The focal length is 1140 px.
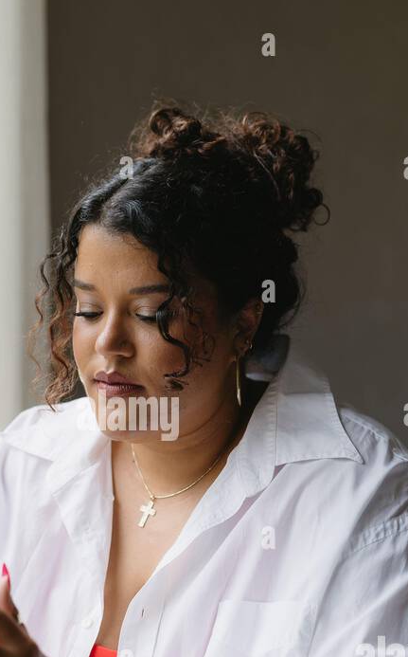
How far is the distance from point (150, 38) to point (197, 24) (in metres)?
0.14

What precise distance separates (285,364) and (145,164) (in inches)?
12.6

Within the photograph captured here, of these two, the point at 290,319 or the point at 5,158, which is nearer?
the point at 290,319

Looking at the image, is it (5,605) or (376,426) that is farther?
(376,426)

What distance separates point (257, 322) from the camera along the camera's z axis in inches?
60.5

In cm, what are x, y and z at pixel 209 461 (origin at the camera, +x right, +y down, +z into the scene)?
(1, 18, 153)

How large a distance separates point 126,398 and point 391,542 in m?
0.38

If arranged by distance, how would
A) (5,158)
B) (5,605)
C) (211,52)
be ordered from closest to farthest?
(5,605) < (5,158) < (211,52)

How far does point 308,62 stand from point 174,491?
1918mm

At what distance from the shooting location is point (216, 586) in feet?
4.40

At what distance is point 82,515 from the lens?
4.93ft

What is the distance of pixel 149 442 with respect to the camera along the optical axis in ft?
4.89

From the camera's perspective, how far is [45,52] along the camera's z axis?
8.87 feet

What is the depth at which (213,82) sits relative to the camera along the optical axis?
304cm

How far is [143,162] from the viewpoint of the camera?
1524 millimetres

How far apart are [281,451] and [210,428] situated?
0.16 m

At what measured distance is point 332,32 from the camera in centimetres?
321

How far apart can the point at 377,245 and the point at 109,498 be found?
75.4 inches

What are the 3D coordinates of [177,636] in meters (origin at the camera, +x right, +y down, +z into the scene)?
(-0.03, 0.37, 1.33)

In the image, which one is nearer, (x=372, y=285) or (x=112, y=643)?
(x=112, y=643)

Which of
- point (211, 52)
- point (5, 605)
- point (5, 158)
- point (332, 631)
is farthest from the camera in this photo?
point (211, 52)

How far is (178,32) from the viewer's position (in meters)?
2.99

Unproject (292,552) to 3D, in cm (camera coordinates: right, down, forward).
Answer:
(10, 26, 131)
